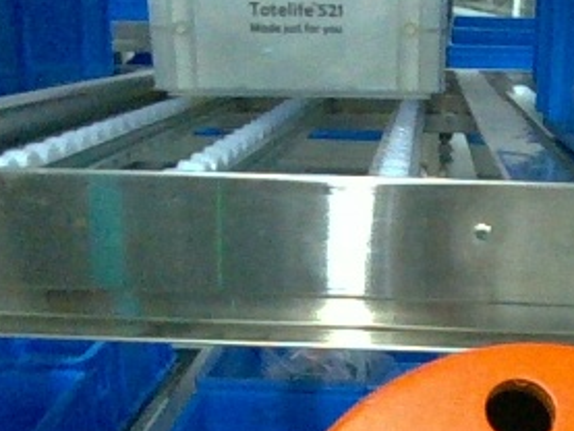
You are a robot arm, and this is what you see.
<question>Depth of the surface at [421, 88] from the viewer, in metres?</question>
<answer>1.086 m</answer>
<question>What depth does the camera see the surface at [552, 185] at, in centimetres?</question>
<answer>43.1 cm</answer>
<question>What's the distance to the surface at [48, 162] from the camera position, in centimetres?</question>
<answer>72.5 cm</answer>
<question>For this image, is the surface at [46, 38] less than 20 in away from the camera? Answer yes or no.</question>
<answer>No</answer>
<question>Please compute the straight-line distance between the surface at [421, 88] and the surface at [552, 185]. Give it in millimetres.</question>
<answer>671 mm</answer>
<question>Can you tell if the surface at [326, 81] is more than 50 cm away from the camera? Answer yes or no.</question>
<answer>Yes</answer>
